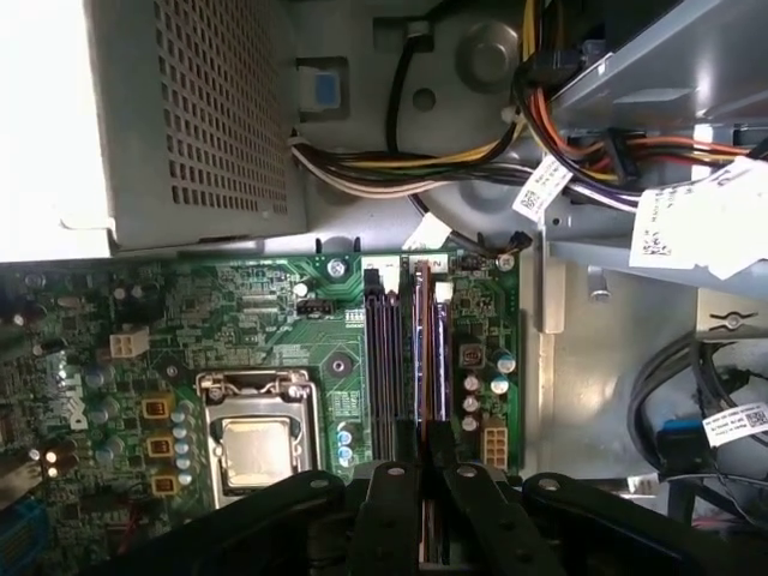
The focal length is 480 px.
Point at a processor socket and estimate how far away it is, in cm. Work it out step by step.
Location: (262, 420)
Opposite edges: (207, 440), (316, 424)
Apparent size = sqrt((316 - 207)**2 + (440 - 424)**2) = 110 px
Actual size ~ 5.0 cm
Depth = focal length * actual size / apparent size = 480 * 5.0 / 110 = 21.8 cm
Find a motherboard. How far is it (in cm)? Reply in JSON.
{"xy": [169, 387], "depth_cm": 21.4}
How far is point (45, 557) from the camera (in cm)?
22.7
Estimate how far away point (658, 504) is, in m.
0.210
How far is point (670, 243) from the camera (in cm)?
10.2
